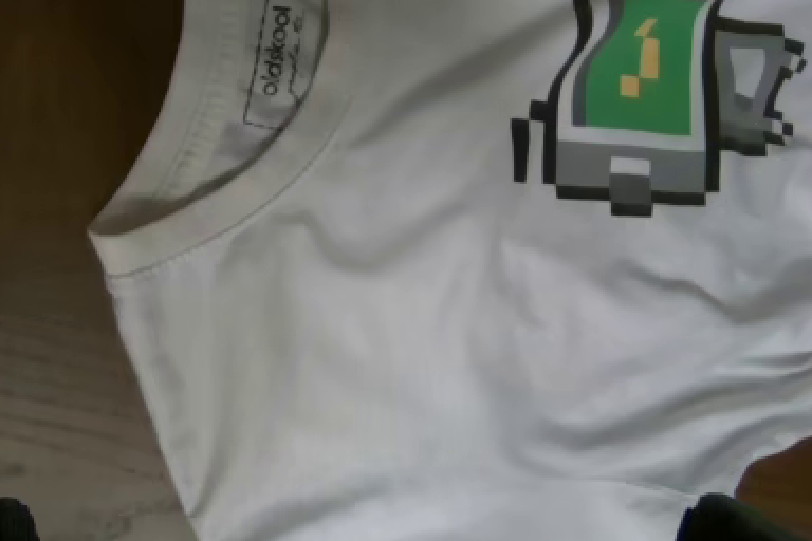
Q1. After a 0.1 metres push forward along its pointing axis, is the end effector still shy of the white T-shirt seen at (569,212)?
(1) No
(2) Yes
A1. (2)

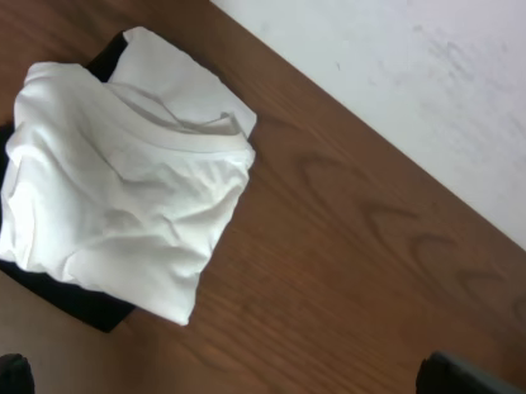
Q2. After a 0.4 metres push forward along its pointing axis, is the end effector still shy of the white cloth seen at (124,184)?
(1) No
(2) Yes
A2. (1)

